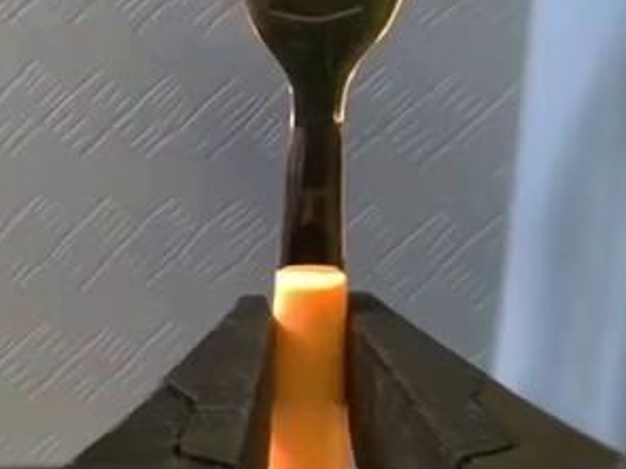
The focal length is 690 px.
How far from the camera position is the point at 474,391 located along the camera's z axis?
3.01 inches

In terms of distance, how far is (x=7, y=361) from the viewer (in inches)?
5.04

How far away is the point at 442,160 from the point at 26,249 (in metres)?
0.076

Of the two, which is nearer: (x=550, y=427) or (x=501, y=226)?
(x=550, y=427)

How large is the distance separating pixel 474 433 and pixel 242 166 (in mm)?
66

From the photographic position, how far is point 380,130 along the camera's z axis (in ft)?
0.387

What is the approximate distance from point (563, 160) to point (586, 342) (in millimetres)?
29

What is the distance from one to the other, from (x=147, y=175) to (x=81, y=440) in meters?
0.055

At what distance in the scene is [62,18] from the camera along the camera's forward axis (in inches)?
4.41

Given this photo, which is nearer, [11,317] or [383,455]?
[383,455]

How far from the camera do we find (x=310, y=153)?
99 mm

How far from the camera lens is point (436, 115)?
0.118 metres

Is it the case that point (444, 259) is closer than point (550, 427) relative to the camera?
No

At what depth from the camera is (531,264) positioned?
121mm

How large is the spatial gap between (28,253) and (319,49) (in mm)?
66

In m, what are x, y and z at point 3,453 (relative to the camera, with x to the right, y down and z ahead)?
(-0.062, 0.044, 0.133)

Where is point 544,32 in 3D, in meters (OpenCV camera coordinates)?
(0.037, -0.032, 0.113)

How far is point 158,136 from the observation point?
4.63 inches

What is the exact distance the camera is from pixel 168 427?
0.064 m

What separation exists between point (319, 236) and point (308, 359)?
0.056 feet

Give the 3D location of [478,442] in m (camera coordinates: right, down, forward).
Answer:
(0.015, 0.019, 0.066)
